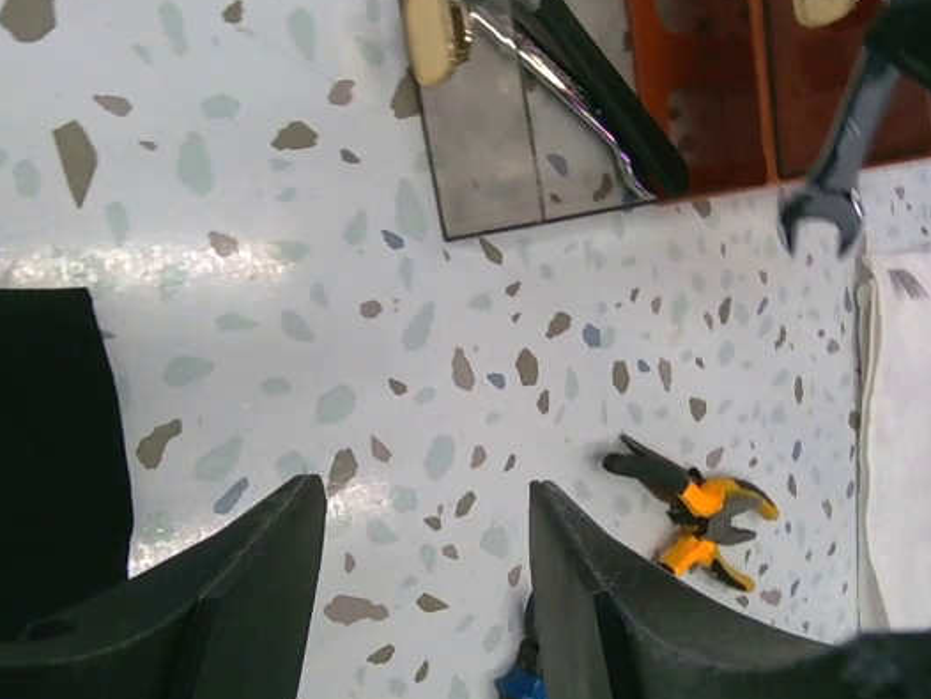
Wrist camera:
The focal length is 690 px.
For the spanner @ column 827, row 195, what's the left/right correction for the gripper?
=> Right 13.6 centimeters
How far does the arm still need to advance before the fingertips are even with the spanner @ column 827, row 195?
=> Roughly 12.4 centimeters
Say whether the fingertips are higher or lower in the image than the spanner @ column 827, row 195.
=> Lower
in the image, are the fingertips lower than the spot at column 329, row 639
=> No
